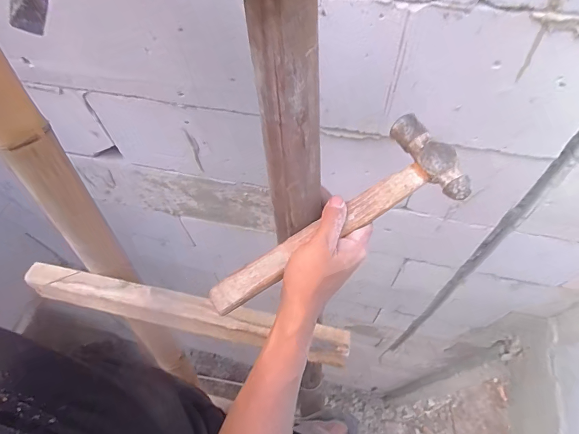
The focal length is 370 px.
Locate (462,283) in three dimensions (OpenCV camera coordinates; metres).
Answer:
(0.438, 0.167, 0.926)

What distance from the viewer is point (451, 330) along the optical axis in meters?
1.26

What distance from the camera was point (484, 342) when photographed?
1.26m

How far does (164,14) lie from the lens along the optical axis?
468mm

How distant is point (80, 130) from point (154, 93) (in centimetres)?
44.0

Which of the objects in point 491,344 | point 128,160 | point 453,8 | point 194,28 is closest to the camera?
point 453,8

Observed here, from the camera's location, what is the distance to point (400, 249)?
0.85 meters

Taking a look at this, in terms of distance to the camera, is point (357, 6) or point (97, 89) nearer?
point (357, 6)

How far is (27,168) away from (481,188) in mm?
654

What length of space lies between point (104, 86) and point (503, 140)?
2.035ft

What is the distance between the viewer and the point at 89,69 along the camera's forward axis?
58.4 centimetres

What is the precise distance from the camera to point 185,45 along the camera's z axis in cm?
50.3

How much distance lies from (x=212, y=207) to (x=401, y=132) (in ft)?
1.86

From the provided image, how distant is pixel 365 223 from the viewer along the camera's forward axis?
0.39 meters

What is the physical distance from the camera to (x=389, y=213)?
730mm

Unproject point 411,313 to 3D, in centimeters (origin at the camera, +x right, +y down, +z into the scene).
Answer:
(39.7, 31.4, 119.2)

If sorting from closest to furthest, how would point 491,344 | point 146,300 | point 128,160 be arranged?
point 146,300 → point 128,160 → point 491,344

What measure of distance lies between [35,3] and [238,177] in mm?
526

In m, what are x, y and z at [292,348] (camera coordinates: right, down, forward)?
(0.003, 0.127, 0.354)

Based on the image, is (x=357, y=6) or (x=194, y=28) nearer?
(x=357, y=6)

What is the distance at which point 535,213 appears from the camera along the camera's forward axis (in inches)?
24.90

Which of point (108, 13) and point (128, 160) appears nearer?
point (108, 13)

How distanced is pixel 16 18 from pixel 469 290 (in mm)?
1019
